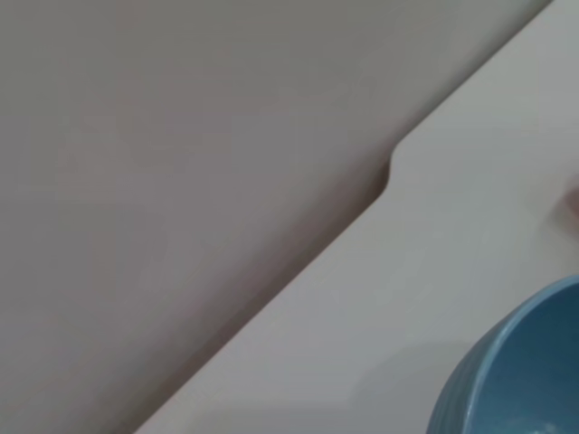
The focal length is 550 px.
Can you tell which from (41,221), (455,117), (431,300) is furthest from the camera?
(455,117)

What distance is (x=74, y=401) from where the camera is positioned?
0.33 m

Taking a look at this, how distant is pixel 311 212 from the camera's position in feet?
1.42

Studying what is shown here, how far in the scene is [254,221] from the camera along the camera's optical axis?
1.255ft

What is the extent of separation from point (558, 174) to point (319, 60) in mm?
216

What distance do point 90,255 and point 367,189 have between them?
265 mm

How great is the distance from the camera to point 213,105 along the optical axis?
0.30 metres

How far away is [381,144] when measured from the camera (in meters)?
0.47

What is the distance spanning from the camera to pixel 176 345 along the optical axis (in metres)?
0.38

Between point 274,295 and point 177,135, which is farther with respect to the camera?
point 274,295

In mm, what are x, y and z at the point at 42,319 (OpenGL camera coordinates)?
(-123, -51, -283)

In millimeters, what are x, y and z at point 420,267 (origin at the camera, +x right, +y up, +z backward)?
(97, -34, -392)

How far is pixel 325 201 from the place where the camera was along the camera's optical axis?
0.44m

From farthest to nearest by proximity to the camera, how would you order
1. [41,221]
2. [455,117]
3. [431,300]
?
[455,117]
[431,300]
[41,221]

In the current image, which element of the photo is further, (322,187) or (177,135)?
(322,187)

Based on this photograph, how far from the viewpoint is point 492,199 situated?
0.42 meters

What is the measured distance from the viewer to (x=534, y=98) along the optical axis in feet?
1.62

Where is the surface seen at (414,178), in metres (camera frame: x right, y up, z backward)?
(0.107, 0.033, -0.449)

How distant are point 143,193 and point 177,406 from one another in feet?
0.47

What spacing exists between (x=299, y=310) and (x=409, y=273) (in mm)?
82

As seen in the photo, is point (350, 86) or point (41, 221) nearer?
point (41, 221)

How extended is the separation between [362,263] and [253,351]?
0.10 metres

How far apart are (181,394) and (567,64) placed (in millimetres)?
450
